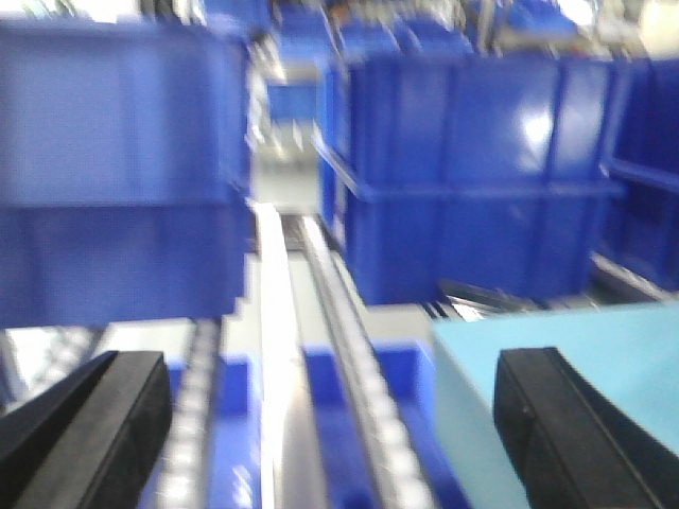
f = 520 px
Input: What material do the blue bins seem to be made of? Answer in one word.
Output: Plastic
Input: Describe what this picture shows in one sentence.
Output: Between two dark gripper fingers, a blurry view shows large blue bins on a rack with metal roller tracks, with a light teal object at the right.
Input: Please compute the straight-line distance between the roller track at <350, 317> and pixel <82, 401>. Round it.
Output: Around 0.55 m.
Input: What's the camera depth reading for the roller track at <350, 317>? Round it.
Output: Around 0.63 m.
Input: What depth does the camera see pixel <509, 302> at? Round it.
Output: Around 0.67 m.
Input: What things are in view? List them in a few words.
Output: Blue bins, roller tracks, a light teal object, two dark gripper fingers
Input: Is pixel <584, 126> out past 1 m from the camera?
Output: No.
